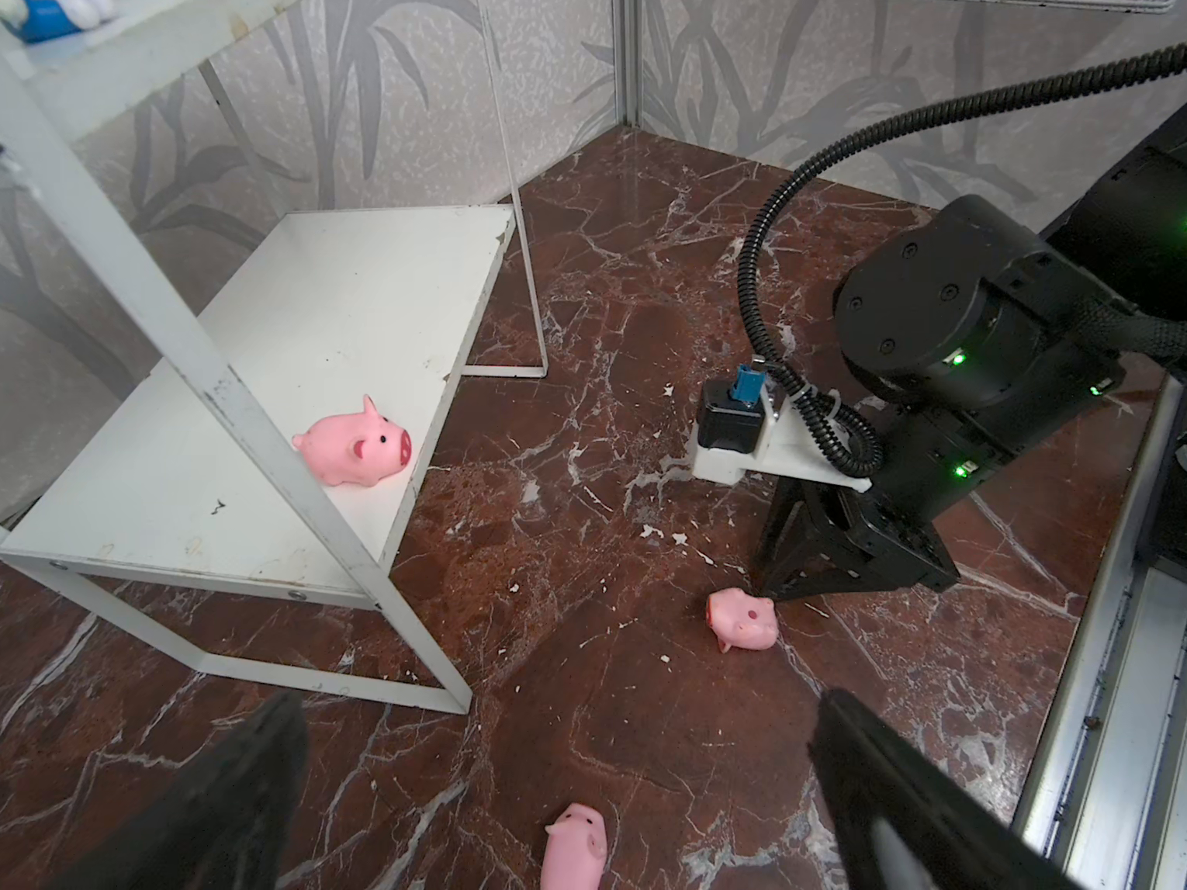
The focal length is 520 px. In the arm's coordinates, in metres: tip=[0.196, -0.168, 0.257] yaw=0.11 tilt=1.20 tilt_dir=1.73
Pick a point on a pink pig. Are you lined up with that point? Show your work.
Pink pig: pixel (354, 448)
Where the gripper would land, going straight down: (613, 859)
Gap right in the image ≈ -0.098 m
Gap up in the image ≈ 0.124 m
Image right, in the arm's axes = (cos(yaw), sin(yaw)) = (cos(0.11), sin(0.11)) = (0.994, 0.110)
Image up, in the arm's axes = (-sin(yaw), cos(yaw)) = (-0.110, 0.994)
Move = gap right × image right + gap up × image up = -0.098 × (0.994, 0.110) + 0.124 × (-0.110, 0.994) = (-0.111, 0.112) m
Goal = tip + move = (0.196, -0.168) + (-0.111, 0.112) = (0.085, -0.056) m
Distance to move = √((-0.111)² + 0.112²) = 0.158 m
Lined up (within 0.02 m)? 0.158 ≥ 0.02, so no
